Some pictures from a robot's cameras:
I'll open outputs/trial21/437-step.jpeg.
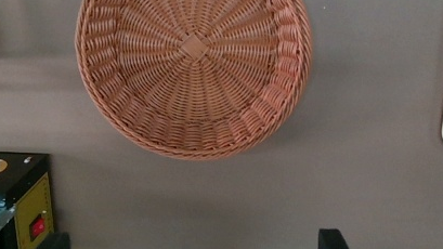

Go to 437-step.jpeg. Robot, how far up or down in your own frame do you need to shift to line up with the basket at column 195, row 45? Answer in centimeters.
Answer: up by 3.5
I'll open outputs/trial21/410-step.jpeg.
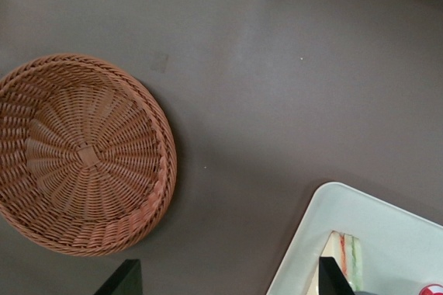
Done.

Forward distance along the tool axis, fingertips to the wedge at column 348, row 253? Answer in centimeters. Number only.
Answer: 30.1
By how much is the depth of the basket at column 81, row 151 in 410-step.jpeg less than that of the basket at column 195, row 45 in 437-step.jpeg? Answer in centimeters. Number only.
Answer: 9.2
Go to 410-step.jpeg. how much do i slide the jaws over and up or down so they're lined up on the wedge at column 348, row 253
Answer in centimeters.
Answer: right by 17.4, down by 16.6
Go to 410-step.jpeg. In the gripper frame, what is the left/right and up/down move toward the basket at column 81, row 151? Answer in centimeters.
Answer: left by 25.4, up by 0.0
